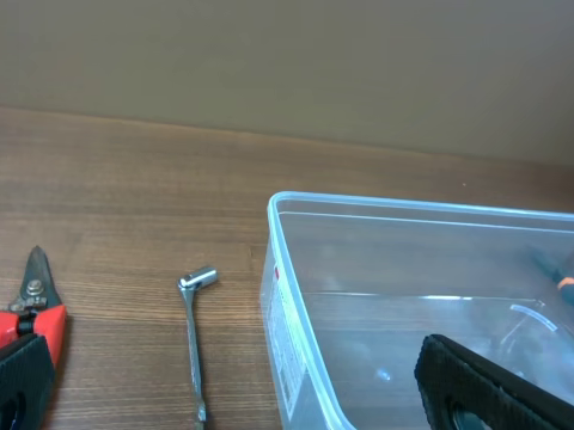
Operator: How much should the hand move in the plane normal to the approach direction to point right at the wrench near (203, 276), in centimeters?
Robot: Move 2.8 cm to the left and 11.7 cm down.
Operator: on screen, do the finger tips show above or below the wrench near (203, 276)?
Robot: The finger tips appear below the wrench near (203, 276) in the image.
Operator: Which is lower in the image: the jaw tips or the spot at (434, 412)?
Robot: The spot at (434, 412) is lower in the image.
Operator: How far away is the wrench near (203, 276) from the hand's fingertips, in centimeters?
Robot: That's about 23.5 cm.
